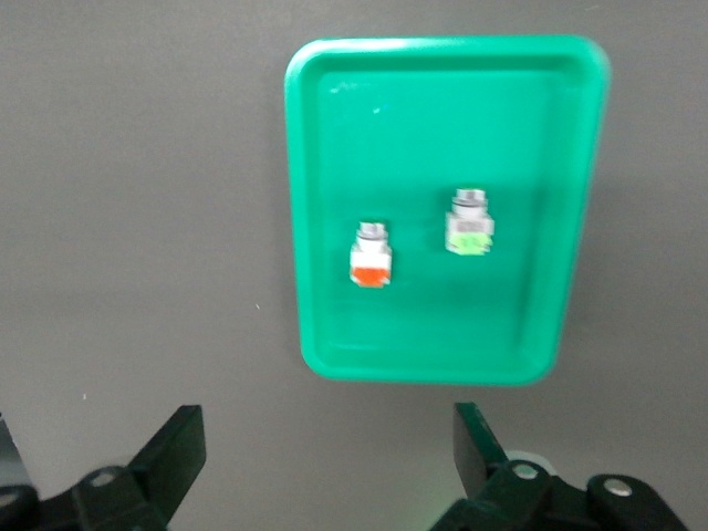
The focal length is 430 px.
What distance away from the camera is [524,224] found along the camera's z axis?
415 millimetres

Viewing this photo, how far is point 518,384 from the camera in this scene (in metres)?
0.46

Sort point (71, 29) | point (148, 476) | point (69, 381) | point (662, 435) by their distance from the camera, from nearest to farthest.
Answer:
point (148, 476)
point (71, 29)
point (662, 435)
point (69, 381)

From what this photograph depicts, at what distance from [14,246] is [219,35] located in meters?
0.32

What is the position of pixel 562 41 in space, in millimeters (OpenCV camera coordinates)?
(161, -179, 333)

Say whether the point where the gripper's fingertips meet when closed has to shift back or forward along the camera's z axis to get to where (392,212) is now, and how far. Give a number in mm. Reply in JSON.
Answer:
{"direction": "forward", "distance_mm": 255}

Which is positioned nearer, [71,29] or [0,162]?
[71,29]

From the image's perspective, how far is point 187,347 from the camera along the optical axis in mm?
499

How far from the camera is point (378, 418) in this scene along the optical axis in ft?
1.70

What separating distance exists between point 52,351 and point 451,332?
47.5cm

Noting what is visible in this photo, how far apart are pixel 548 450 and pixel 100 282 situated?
1.838 ft

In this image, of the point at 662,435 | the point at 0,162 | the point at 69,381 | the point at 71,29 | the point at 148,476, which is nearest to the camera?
the point at 148,476

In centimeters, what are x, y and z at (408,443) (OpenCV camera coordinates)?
(6.4, 21.4, 52.9)

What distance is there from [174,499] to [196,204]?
0.35m

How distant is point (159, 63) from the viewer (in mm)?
384

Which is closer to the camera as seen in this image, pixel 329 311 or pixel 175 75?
pixel 175 75

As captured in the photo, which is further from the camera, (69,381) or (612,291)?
(69,381)

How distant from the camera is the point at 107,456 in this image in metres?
0.58

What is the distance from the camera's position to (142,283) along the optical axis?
0.47 metres

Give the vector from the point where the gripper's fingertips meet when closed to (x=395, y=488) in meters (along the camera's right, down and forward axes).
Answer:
(0.060, 0.224, 0.396)

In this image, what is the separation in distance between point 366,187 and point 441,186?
0.07 metres

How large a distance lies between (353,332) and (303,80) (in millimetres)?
258

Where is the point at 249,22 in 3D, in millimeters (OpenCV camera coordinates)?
(-93, -213, 367)

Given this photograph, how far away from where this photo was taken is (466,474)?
133 millimetres

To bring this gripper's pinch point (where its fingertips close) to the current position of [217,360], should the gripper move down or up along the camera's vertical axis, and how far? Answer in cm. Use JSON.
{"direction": "down", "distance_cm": 4.3}

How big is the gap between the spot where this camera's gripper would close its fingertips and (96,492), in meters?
0.08

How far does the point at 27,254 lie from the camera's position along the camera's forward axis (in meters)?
0.47
